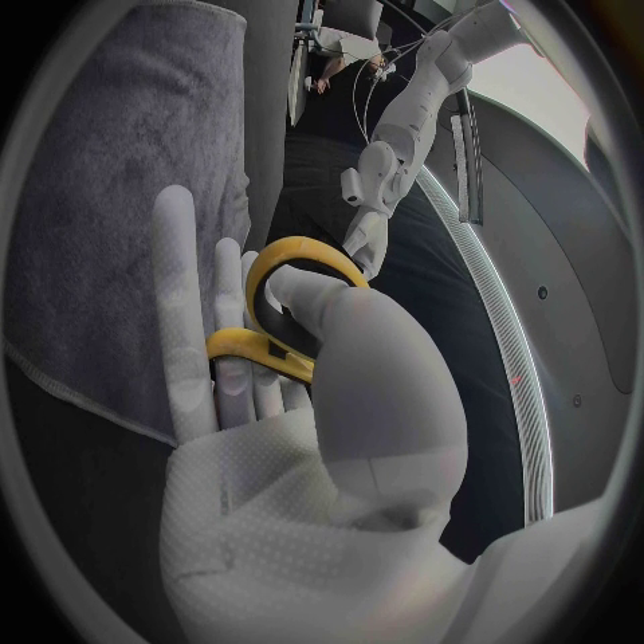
Q: Camera distance of pixel [460, 360]? Report lengths in inches. Reply in plain English.
A: Maybe 35.6 inches.
Q: Given 70 inches, is pixel [434, 305] nearer the camera than that? Write 1 for yes and 0 for no.
A: 1
Q: Taking depth into account, what's the distance between pixel [466, 342] and pixel [252, 136]? Report lengths in inches. Reply in plain English.
A: That's roughly 53.6 inches.
Q: Tell me how far into the scene pixel [466, 342] sits, measured from the camera. Report lengths in inches. Reply in plain English.
A: 37.5 inches or so.
